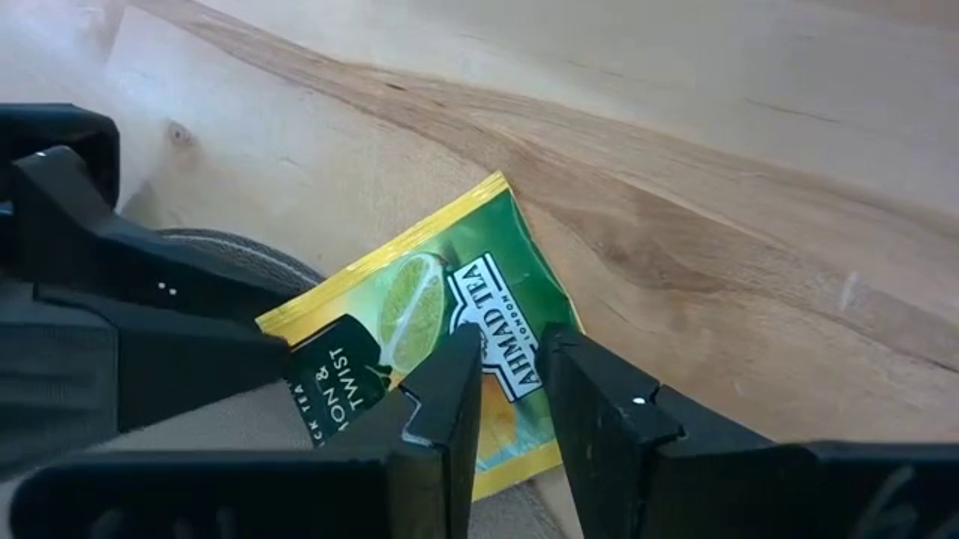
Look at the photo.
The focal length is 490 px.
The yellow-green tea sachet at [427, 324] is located 0.022 metres from the end effector's fingertips.
